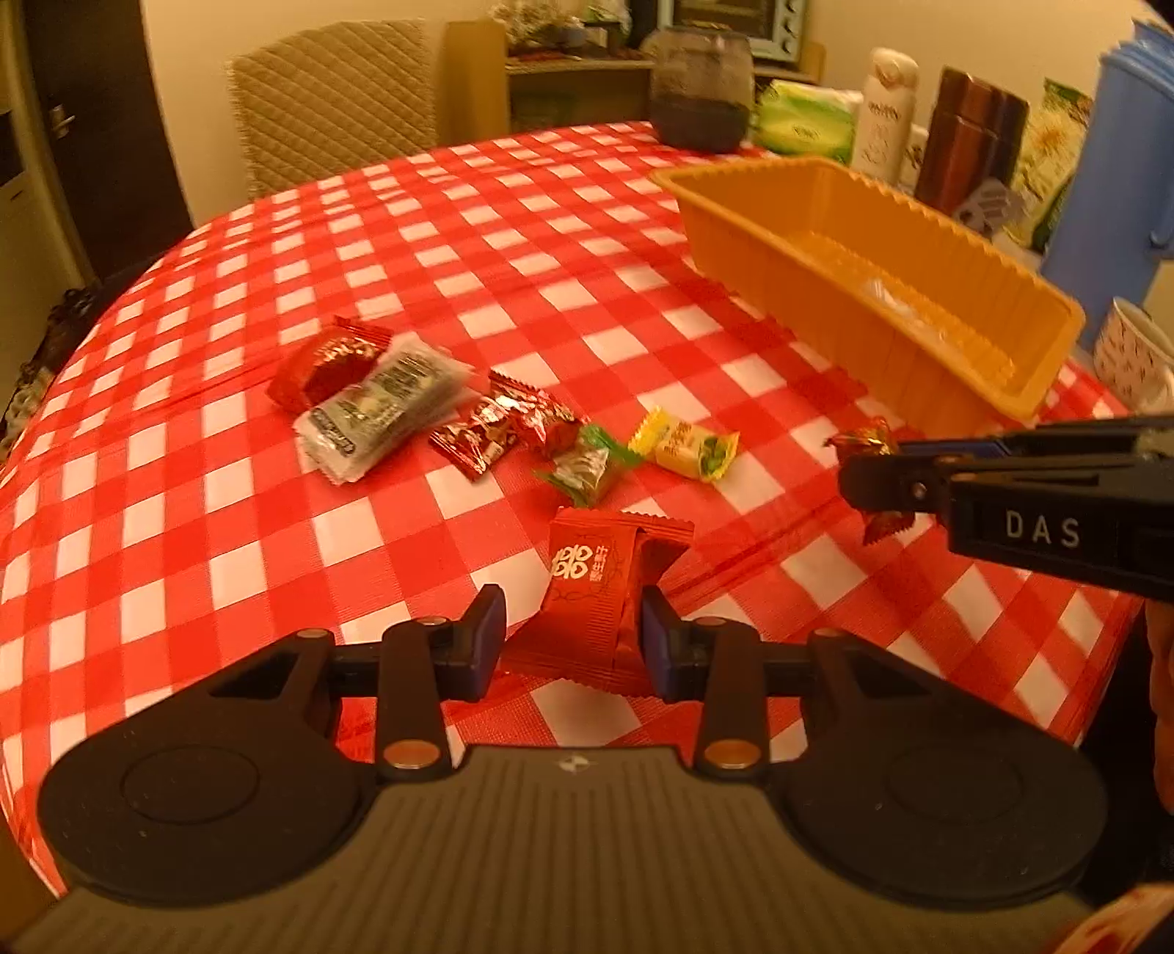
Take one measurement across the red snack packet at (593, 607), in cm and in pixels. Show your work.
Real size ≈ 4.9 cm
Opposite edges: (574, 680), (619, 512)
Size in the image = √((619 - 574)² + (680 - 512)²) = 174 px
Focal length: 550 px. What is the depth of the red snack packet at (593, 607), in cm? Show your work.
Depth = focal length × real size / size in the image = 550 × 4.9 / 174 = 15.5 cm
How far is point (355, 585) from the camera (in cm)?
19.9
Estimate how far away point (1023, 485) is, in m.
0.087
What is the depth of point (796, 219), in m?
0.399
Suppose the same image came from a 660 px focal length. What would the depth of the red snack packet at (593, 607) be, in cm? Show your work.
Depth = focal length × real size / size in the image = 660 × 4.9 / 174 = 18.6 cm
